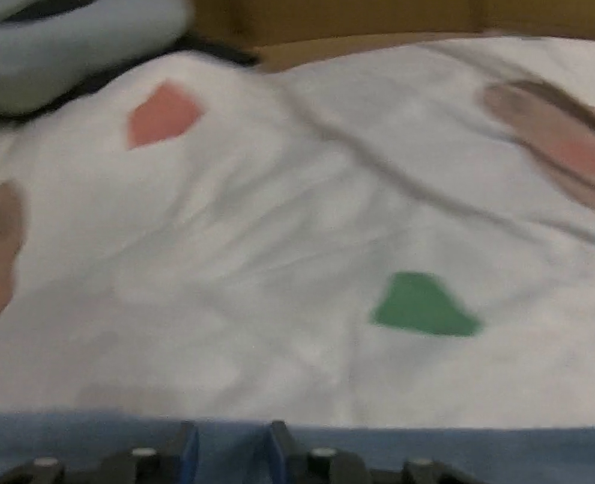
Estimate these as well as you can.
What is the distance between the camera and pixel 277,42?
Roughly 0.561 m.
How much extra distance from the camera does pixel 152,58 have compared with the pale blue garment seen at 41,47?
About 0.065 m.
Where along the depth axis is pixel 267,93, counting from the camera?
Roughly 0.377 m from the viewpoint.
Straight-line distance, pixel 497,186 to the pale blue garment seen at 41,47?
Estimated: 0.406 m.
pixel 104,276 further from lens than pixel 169,336
Yep
what is distance of pixel 497,186 to the camera
Its depth is about 0.256 m.
Roughly how far is pixel 104,276 from pixel 152,58 in the actual scene?
Roughly 0.261 m.
Estimate the camera's range to pixel 536,127.
Pixel 536,127 sits about 0.290 m away.
